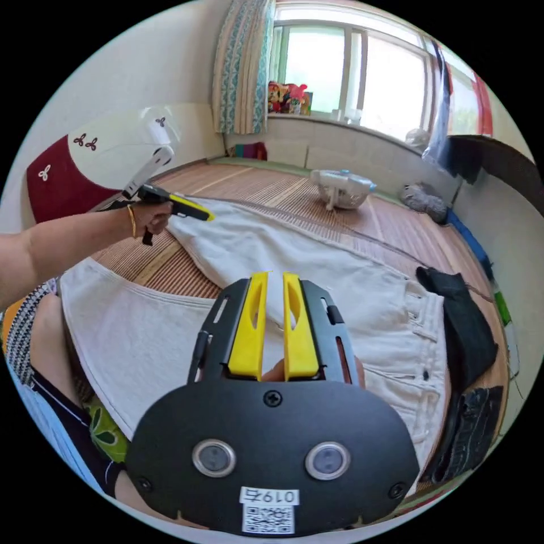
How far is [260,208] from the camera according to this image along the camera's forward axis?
697 mm

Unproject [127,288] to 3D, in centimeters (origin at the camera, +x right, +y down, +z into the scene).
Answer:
(-42.2, 3.3, 35.4)

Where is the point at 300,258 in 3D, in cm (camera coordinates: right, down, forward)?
(8.1, -5.4, 45.3)

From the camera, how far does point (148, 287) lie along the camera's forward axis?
1.191 ft

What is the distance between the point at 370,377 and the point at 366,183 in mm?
853

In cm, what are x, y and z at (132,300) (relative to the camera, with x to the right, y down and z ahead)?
(-37.7, 6.2, 33.1)

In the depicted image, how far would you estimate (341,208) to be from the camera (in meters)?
0.804

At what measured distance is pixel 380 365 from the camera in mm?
236

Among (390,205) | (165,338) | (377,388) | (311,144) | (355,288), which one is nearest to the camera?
(377,388)

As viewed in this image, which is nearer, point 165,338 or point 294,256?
point 165,338

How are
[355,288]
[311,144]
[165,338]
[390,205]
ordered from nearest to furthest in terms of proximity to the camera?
[165,338] < [355,288] < [390,205] < [311,144]

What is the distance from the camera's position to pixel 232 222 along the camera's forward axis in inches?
22.49

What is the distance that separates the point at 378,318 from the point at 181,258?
1.812 ft

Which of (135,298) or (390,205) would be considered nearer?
(135,298)

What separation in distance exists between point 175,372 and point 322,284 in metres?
0.379

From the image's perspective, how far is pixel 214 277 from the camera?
371mm

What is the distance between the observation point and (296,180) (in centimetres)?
112.9

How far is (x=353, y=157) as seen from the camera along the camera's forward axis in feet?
4.226

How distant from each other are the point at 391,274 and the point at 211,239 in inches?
22.48

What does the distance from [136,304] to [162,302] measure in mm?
90

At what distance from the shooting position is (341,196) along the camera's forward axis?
2.483ft

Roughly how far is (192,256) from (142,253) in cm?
23.9

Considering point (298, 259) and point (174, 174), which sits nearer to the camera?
point (298, 259)
